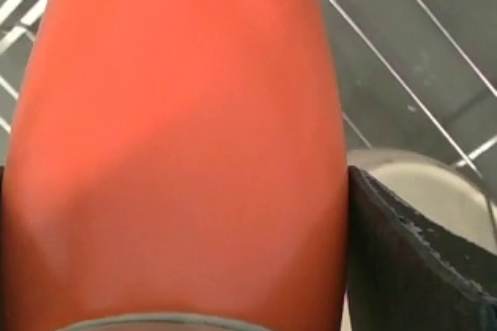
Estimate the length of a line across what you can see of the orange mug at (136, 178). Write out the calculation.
True size ≈ 6.8 cm
Opposite edges: (3, 174), (346, 185)
Size in pixels = √((346 - 3)² + (185 - 174)²) = 343 px
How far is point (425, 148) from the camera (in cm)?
32.2
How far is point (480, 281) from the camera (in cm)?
8.3
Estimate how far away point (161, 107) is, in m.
0.111
